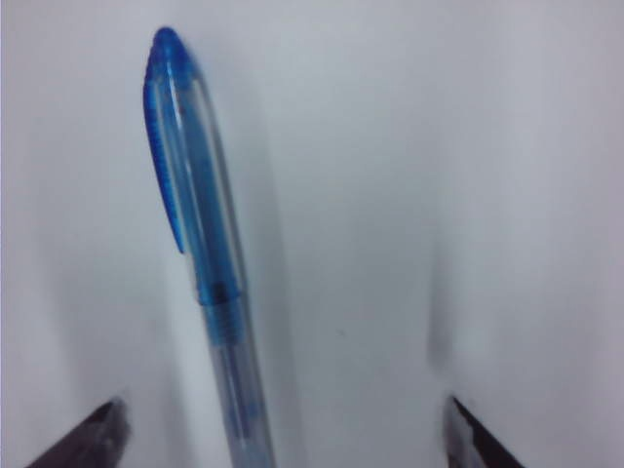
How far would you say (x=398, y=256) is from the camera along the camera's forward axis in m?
0.124

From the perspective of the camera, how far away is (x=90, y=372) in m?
0.134

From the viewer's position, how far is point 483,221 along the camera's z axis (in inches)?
4.80

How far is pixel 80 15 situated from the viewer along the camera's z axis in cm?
11.3

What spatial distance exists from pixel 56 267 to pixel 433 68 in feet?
0.385

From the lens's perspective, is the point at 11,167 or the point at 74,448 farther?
the point at 11,167

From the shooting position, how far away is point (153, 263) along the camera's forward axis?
0.126m

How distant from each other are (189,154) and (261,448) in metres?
0.089

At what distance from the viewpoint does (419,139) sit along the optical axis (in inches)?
4.64

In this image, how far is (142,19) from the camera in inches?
4.46

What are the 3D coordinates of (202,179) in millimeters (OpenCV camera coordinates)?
(-29, -13, 113)

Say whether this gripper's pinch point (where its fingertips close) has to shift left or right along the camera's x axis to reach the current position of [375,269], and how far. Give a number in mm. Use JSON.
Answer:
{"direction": "right", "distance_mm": 25}

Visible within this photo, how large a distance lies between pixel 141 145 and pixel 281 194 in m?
0.039

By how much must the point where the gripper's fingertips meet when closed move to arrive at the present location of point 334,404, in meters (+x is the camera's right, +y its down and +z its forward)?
(0.014, 0.014, 0.038)

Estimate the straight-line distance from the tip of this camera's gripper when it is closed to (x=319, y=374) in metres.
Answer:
0.038

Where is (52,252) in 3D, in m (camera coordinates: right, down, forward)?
(-0.075, 0.006, 0.126)

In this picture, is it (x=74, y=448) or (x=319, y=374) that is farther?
(x=319, y=374)

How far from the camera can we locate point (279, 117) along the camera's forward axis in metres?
0.117

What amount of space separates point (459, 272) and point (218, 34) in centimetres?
9.0

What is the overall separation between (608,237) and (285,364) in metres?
0.097

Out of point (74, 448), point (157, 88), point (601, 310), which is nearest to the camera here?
point (74, 448)

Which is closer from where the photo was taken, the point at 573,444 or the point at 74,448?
the point at 74,448

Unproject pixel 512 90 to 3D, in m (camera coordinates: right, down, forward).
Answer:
(0.050, -0.037, 0.115)

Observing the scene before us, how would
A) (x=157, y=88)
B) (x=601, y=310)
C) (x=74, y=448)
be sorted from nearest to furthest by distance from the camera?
(x=74, y=448), (x=157, y=88), (x=601, y=310)

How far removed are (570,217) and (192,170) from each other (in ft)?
0.332

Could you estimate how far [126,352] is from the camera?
132 millimetres

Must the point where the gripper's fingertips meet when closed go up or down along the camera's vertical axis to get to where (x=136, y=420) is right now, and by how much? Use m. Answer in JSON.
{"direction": "down", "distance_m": 0.020}
